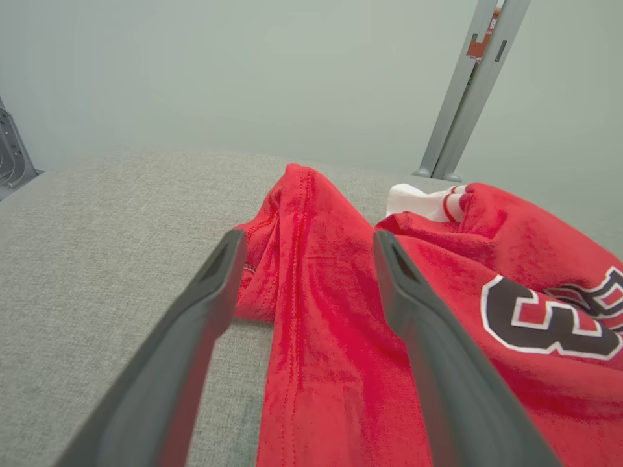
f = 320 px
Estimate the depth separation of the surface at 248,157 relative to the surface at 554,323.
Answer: about 21.4 cm
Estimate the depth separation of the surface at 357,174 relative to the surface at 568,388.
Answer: about 22.3 cm
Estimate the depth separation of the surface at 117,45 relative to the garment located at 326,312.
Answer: about 41.2 cm
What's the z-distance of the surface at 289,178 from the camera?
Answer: about 20.6 cm
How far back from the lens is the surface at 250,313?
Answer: about 18.6 cm
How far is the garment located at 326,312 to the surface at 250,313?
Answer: about 4.5 cm
